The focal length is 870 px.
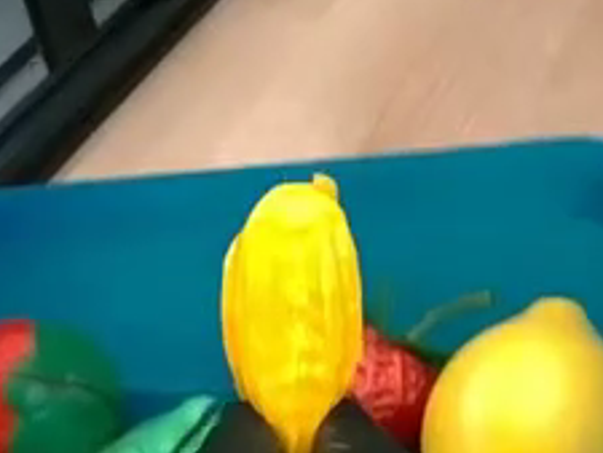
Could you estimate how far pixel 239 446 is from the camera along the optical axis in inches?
3.49

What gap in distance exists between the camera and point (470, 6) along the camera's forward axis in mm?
358

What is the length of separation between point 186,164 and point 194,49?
0.075 meters

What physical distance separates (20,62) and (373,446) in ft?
7.043

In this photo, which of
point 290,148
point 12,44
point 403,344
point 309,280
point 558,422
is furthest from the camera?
point 12,44

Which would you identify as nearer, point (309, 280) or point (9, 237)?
point (309, 280)

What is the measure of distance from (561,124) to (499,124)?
19mm

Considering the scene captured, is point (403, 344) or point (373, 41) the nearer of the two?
point (403, 344)

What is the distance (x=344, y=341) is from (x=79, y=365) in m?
0.110

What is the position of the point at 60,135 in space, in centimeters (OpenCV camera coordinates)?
(-8.8, -3.3, 31.1)

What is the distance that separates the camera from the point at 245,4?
38.2 cm

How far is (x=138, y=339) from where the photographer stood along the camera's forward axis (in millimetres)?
205

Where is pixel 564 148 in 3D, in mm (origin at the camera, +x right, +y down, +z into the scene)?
(53, -15, 185)

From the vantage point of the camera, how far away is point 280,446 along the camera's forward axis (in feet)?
0.300

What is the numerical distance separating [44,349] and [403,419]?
0.080m

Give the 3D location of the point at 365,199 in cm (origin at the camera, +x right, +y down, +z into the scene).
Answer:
(1.4, -0.6, 19.7)

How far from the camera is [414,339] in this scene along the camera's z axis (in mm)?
196

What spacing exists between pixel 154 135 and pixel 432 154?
15.4 centimetres

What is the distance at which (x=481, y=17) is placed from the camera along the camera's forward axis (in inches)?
13.78

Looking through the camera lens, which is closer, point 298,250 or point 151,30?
point 298,250

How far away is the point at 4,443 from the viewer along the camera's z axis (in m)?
0.176

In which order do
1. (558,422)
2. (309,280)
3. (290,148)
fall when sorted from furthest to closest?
(290,148), (558,422), (309,280)

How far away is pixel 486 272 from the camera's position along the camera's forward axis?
194 mm
